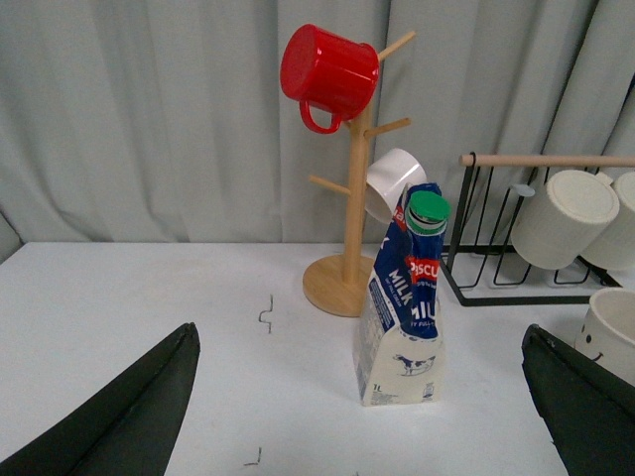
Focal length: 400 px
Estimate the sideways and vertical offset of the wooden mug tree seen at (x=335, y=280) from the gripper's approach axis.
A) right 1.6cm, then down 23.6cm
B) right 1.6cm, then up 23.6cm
A
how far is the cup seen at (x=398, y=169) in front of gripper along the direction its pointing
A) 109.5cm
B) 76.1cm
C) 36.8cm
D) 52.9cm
C
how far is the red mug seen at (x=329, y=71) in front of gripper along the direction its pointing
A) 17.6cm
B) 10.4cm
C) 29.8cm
C
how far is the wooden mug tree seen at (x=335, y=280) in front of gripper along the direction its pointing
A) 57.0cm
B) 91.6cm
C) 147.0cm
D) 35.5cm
D
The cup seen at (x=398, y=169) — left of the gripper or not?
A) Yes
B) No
B
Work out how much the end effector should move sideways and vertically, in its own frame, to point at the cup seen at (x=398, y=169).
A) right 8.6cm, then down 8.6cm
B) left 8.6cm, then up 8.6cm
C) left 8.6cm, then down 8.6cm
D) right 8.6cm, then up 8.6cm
A
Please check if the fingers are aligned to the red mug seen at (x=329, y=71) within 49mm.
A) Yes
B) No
A
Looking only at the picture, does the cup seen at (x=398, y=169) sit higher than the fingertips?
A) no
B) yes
B
